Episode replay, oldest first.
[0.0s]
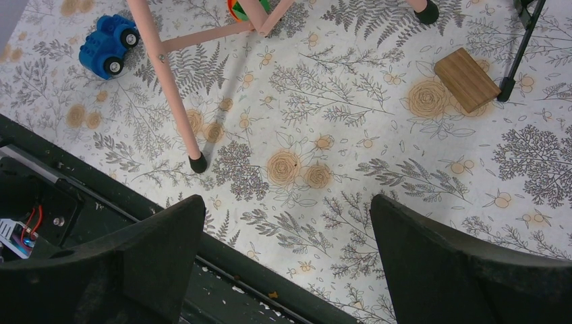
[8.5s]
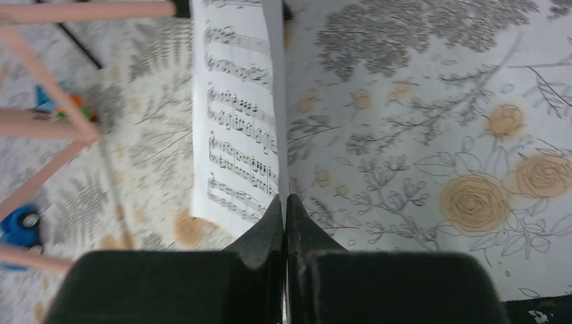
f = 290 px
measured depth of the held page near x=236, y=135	20 centimetres
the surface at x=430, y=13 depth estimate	20 centimetres
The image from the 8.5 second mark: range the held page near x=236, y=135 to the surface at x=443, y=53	15 centimetres
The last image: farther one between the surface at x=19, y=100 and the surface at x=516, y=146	the surface at x=19, y=100
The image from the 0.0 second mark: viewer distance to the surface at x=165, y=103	41 centimetres
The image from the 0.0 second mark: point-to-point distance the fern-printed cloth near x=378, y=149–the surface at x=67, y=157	46 centimetres
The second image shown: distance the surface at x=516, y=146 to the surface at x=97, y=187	45 centimetres
